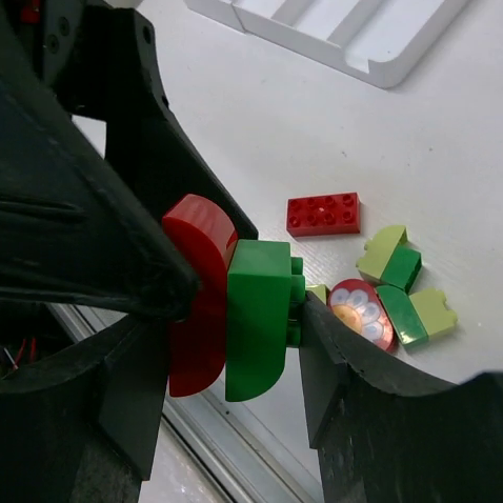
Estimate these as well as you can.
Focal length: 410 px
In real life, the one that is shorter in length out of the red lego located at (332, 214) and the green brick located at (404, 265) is the green brick.
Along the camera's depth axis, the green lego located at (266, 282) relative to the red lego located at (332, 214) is closer.
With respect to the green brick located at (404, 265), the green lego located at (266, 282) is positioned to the left in the frame.
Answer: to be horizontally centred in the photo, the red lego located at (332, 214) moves left.
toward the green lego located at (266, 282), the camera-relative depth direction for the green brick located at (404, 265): closer
